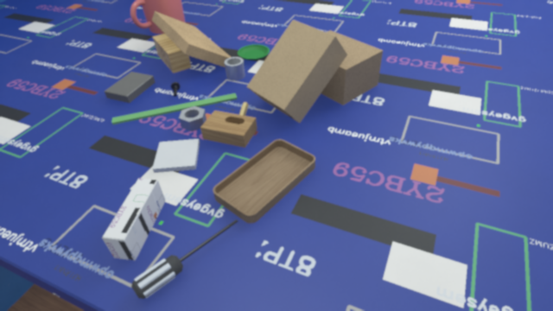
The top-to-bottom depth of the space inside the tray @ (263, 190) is 11 mm.
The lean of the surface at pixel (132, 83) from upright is 90°.
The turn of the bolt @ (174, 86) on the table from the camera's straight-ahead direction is 8°.
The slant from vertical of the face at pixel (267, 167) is 90°.
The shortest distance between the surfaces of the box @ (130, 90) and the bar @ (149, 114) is 36 mm.
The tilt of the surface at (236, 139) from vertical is 1°.
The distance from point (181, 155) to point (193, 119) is 62 mm.
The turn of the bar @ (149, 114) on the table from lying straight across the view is 17°.
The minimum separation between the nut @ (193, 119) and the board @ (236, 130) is 11 mm.
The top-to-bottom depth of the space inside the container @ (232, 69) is 24 mm.
